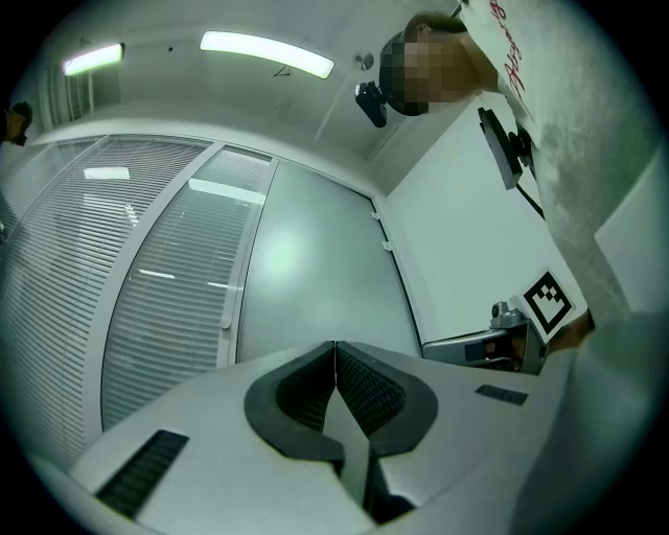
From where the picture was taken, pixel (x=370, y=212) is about 1207 mm away.
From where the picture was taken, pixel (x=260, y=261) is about 583 mm away.
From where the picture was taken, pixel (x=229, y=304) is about 449 mm away.
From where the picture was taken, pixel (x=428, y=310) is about 889 mm away.
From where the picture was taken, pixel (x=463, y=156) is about 839 mm away.
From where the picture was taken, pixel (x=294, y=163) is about 1060 mm away.
